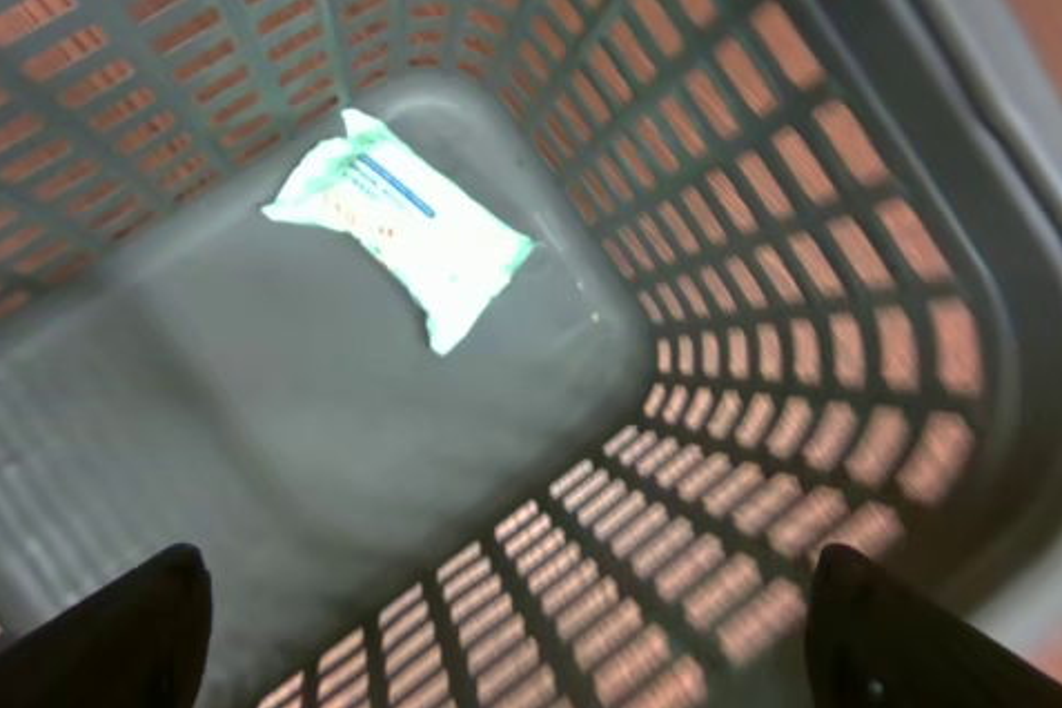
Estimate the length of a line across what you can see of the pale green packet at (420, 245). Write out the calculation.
Actual size ~ 11.9 cm
Opposite edges: (308, 155), (488, 300)
Size in pixels = sqrt((488 - 308)**2 + (300 - 155)**2) = 231 px
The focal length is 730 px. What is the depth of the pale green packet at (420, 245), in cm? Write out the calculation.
Distance from the camera = focal length * actual size / size in pixels = 730 * 11.9 / 231 = 37.6 cm
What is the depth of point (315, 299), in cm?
39.0
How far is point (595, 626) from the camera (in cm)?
24.3
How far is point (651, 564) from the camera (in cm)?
25.6
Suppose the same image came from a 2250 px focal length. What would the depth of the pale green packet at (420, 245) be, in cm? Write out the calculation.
Distance from the camera = focal length * actual size / size in pixels = 2250 * 11.9 / 231 = 115.9 cm
